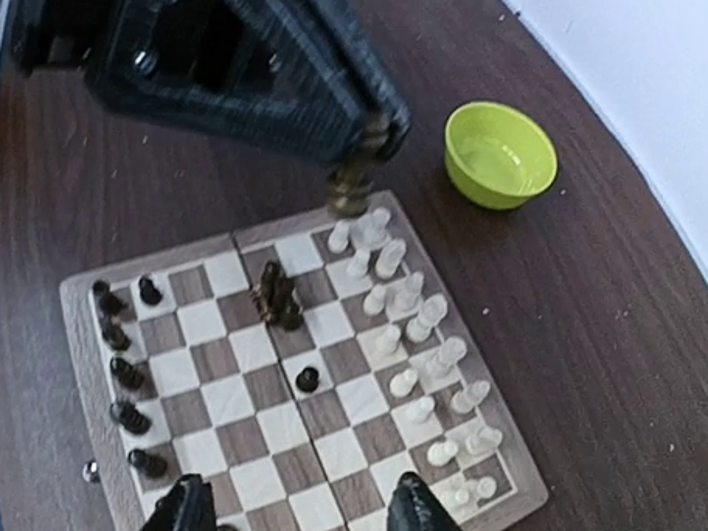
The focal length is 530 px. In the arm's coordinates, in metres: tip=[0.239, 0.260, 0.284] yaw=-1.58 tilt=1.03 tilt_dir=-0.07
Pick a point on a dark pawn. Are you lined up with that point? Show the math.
Dark pawn: at (145, 463)
Spot straight below the gripper: (261, 527)
Offset right in the picture ≈ -0.075 m
Offset up in the picture ≈ 0.037 m
Picture right, in the arm's axes = (cos(yaw), sin(yaw)) = (cos(-1.58), sin(-1.58)) = (-0.009, -1.000)
Picture up, in the arm's axes = (-sin(yaw), cos(yaw)) = (1.000, -0.009)
Move = offset right · picture right + offset up · picture up = -0.075 · (-0.009, -1.000) + 0.037 · (1.000, -0.009) = (0.038, 0.075) m
New position = tip + move = (0.239, 0.260) + (0.038, 0.075) = (0.277, 0.335) m
Length of the move = √(0.038² + 0.075²) = 0.084 m
Lined up (within 0.02 m)? 0.084 ≥ 0.02, so no
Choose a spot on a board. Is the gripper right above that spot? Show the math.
Board: at (303, 468)
Spot straight below the gripper: (261, 527)
Offset right in the picture ≈ 0.028 m
Offset up in the picture ≈ 0.040 m
Picture right, in the arm's axes = (cos(yaw), sin(yaw)) = (cos(-1.58), sin(-1.58)) = (-0.009, -1.000)
Picture up, in the arm's axes = (-sin(yaw), cos(yaw)) = (1.000, -0.009)
Move = offset right · picture right + offset up · picture up = 0.028 · (-0.009, -1.000) + 0.040 · (1.000, -0.009) = (0.040, -0.028) m
New position = tip + move = (0.239, 0.260) + (0.040, -0.028) = (0.279, 0.232) m
Length of the move = √(0.040² + (-0.028)²) = 0.049 m
Lined up (within 0.02 m)? 0.049 ≥ 0.02, so no
